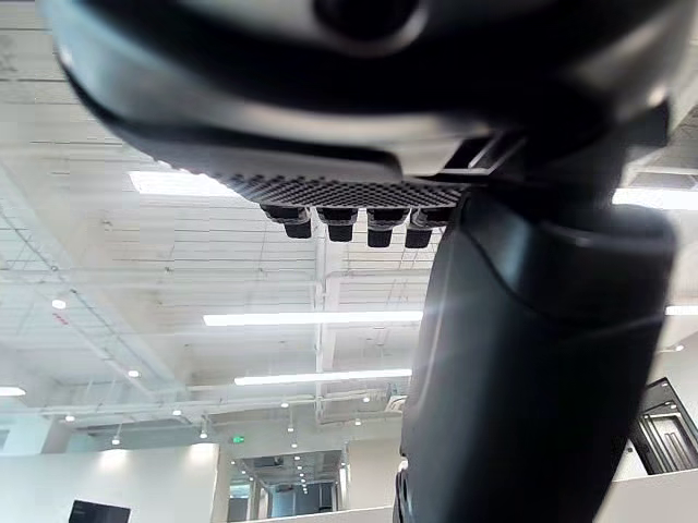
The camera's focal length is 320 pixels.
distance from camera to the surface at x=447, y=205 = 2.7 inches
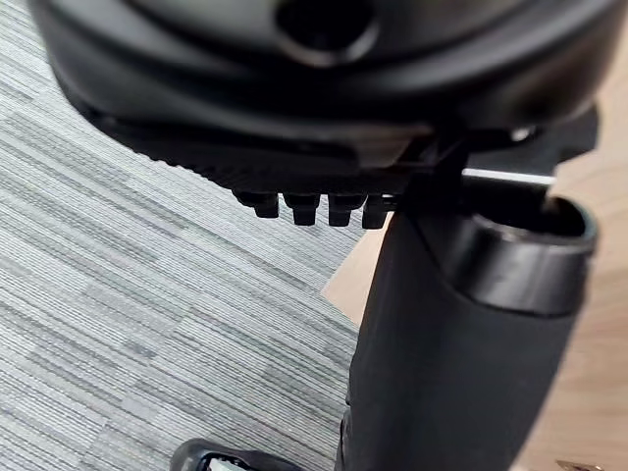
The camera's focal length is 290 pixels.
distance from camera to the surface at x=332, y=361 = 20.1 inches
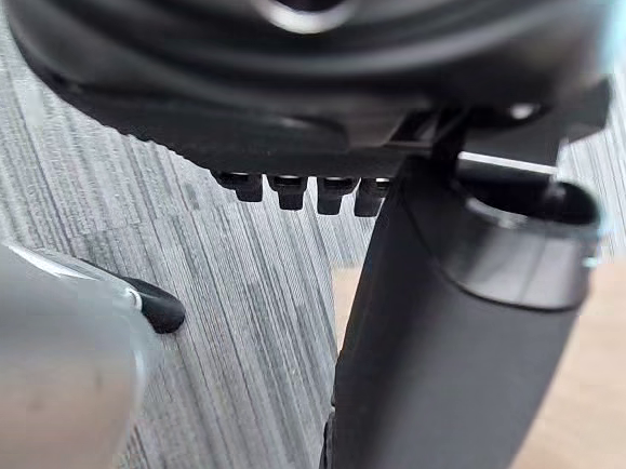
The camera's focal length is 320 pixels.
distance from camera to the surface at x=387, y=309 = 2.2 inches
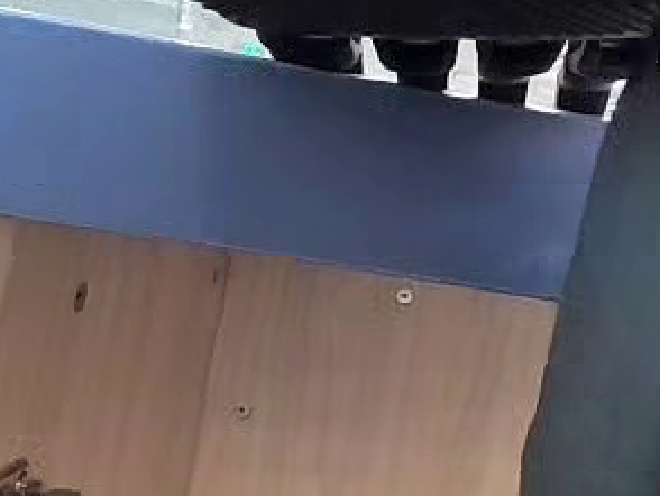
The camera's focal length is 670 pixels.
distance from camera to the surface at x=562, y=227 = 5.3 inches
